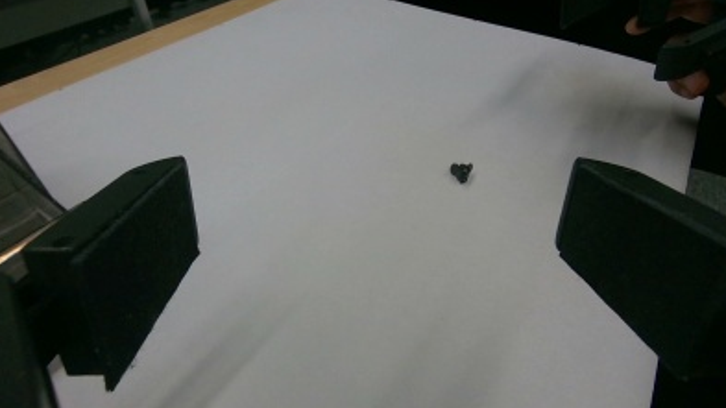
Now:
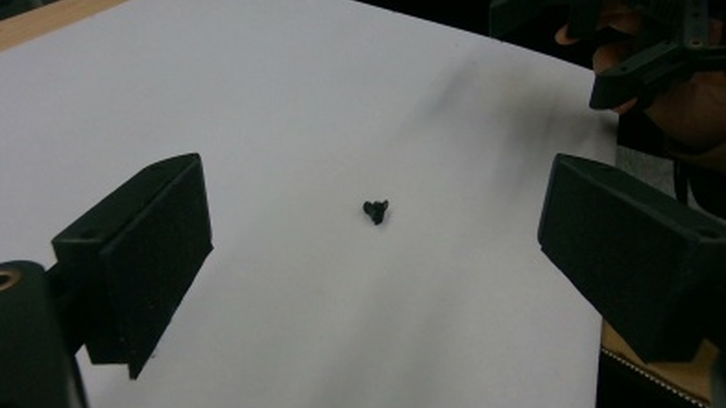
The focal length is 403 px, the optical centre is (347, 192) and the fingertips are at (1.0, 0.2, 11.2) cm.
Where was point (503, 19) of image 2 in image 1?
[574, 10]
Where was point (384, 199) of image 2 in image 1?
[468, 162]
